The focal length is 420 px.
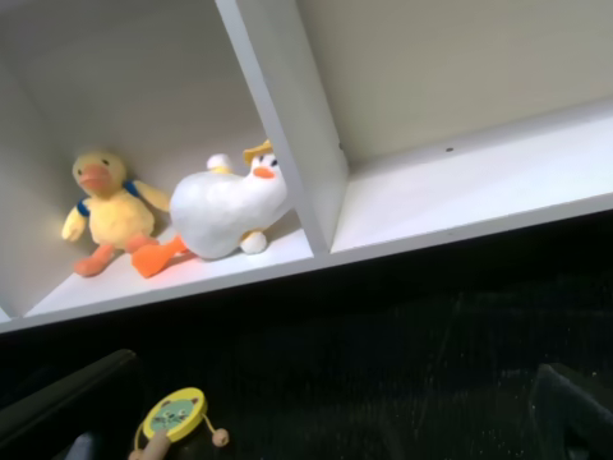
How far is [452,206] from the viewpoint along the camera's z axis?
339mm

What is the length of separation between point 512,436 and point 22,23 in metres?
0.589

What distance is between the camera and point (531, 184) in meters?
0.321

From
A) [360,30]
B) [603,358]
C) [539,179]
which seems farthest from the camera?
[360,30]

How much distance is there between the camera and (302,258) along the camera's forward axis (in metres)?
0.350

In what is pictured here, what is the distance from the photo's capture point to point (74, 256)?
19.85 inches

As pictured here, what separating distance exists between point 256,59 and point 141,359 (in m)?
0.309

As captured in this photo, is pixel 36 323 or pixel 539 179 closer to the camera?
pixel 539 179

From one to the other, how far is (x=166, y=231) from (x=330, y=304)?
21.8 centimetres

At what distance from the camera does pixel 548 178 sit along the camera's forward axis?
322mm

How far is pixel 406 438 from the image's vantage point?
26.4 cm

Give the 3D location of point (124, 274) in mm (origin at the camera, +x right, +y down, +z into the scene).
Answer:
(-187, 46, 449)

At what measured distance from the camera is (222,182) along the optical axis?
392 mm

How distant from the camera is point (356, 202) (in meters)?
0.410

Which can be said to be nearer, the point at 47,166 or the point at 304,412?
the point at 304,412

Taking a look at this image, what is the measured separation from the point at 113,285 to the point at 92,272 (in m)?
0.064

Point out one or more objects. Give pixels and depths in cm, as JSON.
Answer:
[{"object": "white shelf", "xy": [511, 166], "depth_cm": 36.3}]

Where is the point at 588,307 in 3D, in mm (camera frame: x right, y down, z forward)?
(212, 58, 294)
